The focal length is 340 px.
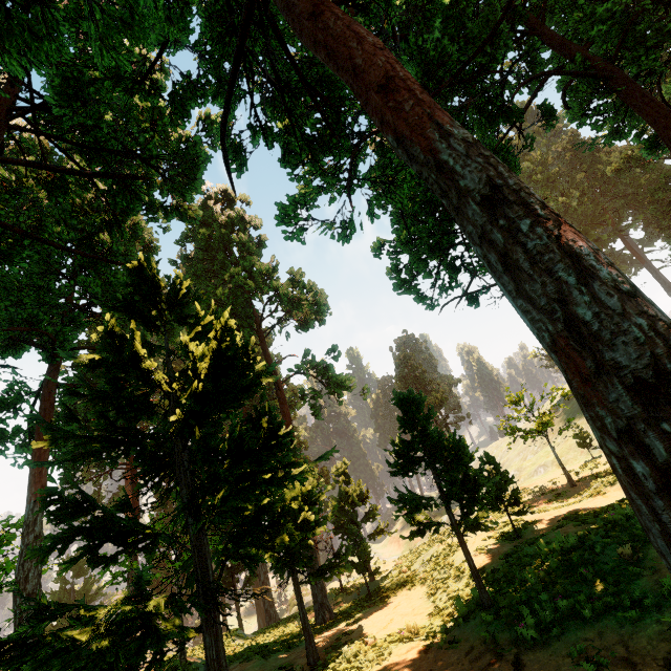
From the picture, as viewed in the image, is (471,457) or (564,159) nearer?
(471,457)

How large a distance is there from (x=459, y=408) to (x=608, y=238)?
4014cm

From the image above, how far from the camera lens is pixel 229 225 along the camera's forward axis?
22922 millimetres

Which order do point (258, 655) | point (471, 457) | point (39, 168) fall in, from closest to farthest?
1. point (471, 457)
2. point (39, 168)
3. point (258, 655)

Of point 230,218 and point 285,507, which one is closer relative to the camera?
point 285,507

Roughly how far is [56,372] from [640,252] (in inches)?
3730

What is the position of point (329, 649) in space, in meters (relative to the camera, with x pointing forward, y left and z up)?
(12.53, 0.22, -11.73)

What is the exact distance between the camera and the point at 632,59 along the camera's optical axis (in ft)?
39.2

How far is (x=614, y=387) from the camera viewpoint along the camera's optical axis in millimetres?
1763

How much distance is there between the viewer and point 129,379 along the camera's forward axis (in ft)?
24.0

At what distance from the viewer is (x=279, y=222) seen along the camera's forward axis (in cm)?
986

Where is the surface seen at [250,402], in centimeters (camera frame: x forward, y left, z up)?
(3488, 888, -692)

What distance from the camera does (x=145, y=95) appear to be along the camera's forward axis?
843 centimetres

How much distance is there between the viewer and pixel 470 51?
12297mm

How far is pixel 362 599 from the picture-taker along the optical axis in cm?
1886

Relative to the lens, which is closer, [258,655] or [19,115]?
[19,115]

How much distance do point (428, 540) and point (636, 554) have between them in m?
28.6

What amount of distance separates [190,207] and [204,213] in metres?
10.1

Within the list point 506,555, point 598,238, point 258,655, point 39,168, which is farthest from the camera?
point 598,238

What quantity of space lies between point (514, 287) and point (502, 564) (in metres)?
14.4

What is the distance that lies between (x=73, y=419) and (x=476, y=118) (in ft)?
65.8

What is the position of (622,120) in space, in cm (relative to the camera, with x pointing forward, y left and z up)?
(1296, -1108, 832)

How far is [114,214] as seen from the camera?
54.4 feet
